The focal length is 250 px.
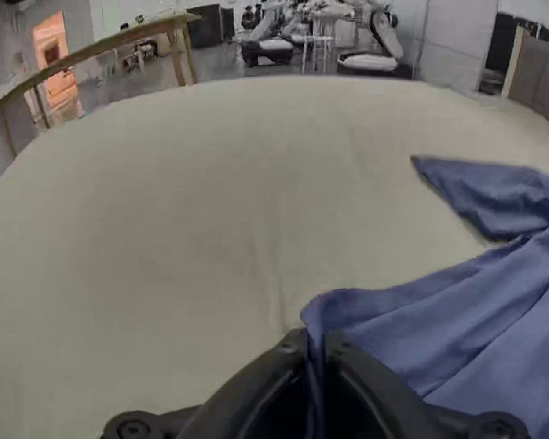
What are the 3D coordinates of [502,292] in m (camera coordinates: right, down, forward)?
(0.173, 0.058, 0.131)

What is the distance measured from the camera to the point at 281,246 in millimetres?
207

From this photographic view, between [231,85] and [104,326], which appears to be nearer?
[104,326]

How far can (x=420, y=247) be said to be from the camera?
0.192 m

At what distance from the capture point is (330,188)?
0.261m

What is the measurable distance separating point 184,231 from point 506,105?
46.51 inches

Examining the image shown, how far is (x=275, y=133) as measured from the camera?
371 millimetres

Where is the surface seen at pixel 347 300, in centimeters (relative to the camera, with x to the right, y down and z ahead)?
(4.4, 5.0, 14.3)

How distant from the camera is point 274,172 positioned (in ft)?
0.948

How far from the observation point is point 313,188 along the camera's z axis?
26.2 centimetres

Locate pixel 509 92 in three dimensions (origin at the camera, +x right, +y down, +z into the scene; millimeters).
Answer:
(1048, -609, 691)

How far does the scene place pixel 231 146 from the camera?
1.146 ft

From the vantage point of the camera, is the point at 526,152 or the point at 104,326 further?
the point at 526,152

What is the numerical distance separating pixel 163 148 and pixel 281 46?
3305 millimetres

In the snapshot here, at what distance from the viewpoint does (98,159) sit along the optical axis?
0.381m

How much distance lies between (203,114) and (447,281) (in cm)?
49.5

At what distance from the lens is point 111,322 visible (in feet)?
0.534

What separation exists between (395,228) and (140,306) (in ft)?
0.753

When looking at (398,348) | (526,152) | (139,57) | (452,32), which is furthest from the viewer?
(139,57)

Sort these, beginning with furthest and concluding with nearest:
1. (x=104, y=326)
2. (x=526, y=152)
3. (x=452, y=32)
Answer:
(x=452, y=32) > (x=526, y=152) > (x=104, y=326)

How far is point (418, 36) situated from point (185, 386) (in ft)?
12.236

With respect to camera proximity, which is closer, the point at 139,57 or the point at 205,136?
the point at 205,136

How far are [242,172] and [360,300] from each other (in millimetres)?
206
